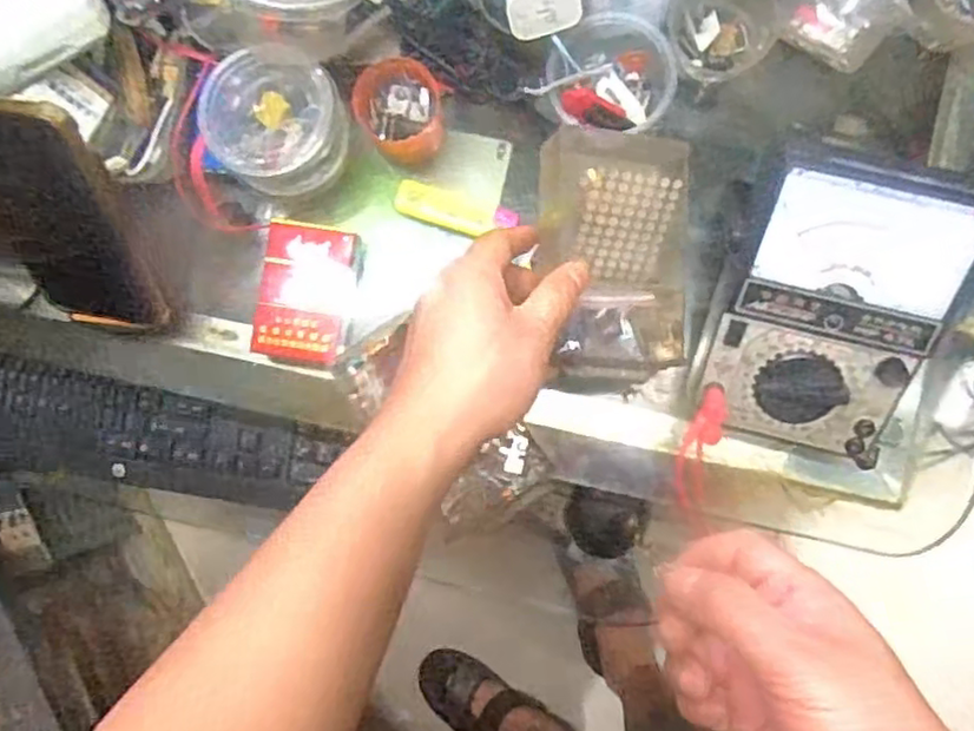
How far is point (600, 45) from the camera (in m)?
0.473
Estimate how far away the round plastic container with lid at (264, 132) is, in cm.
46.7
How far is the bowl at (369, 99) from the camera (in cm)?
50.7
